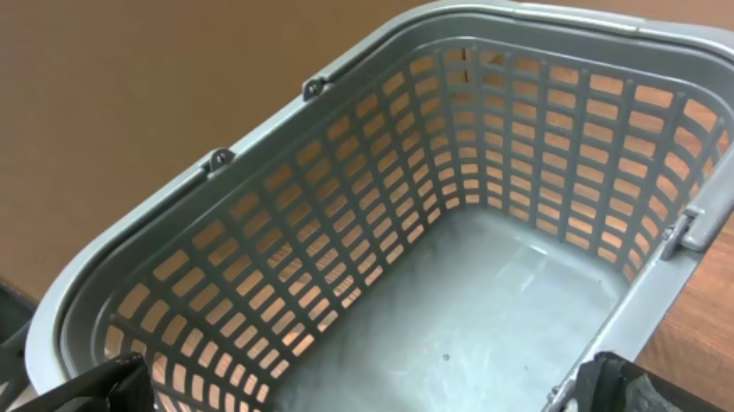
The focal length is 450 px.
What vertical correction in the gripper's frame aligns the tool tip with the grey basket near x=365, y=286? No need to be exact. down 0.23 m
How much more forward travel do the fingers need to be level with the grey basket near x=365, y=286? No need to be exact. 0.36 m
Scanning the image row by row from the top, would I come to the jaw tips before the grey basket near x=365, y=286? no
